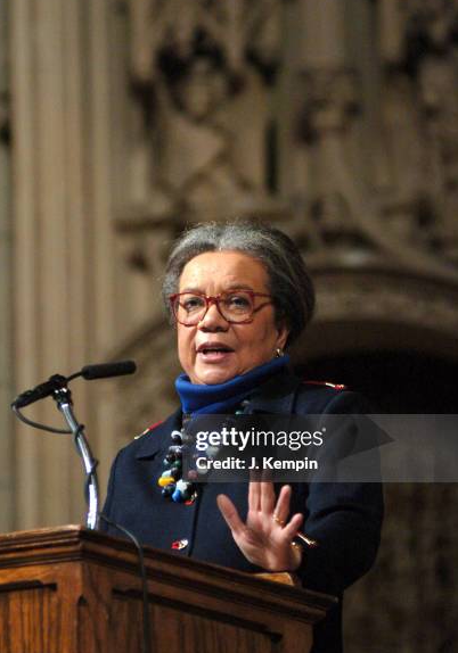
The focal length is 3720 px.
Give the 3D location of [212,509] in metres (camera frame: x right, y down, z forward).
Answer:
(-0.03, 0.34, 6.81)

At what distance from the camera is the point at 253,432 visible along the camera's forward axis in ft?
23.0

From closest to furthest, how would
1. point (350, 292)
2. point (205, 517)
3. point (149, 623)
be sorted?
point (149, 623), point (205, 517), point (350, 292)

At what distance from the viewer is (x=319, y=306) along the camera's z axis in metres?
13.0

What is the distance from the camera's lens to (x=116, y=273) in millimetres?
13289

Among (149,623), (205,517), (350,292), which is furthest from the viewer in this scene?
(350,292)

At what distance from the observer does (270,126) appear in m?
13.5

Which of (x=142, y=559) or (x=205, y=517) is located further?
(x=205, y=517)

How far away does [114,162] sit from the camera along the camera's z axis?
13.4 meters

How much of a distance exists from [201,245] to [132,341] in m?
5.67

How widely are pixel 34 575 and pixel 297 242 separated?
7.43 meters

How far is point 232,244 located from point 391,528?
6.20 meters

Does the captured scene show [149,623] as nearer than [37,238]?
Yes

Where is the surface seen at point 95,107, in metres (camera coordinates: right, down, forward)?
(-0.48, -0.79, 13.46)

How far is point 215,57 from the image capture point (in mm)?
13423

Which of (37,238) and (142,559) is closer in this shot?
(142,559)

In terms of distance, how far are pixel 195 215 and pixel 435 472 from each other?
125 centimetres

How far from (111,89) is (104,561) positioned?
7.91m

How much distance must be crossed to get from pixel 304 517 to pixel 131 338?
6.43 meters

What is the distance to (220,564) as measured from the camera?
657 cm

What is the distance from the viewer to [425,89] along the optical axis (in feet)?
43.5

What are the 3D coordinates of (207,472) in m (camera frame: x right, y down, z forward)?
(-0.04, 0.27, 6.98)

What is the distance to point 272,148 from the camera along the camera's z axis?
13.5 m
